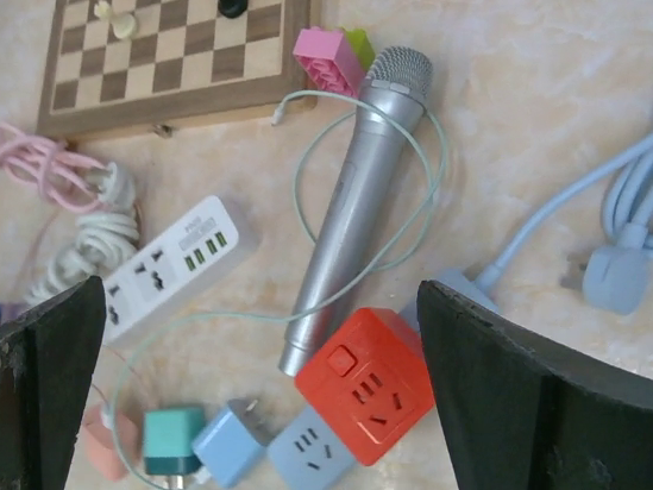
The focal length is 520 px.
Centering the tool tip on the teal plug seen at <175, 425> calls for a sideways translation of 6.9cm to the left.
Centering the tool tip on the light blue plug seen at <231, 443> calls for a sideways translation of 2.6cm to the left.
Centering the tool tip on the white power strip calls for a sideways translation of 5.1cm to the left.
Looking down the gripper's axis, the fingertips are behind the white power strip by 15.6cm.
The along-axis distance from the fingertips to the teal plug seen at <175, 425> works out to 4.6cm.
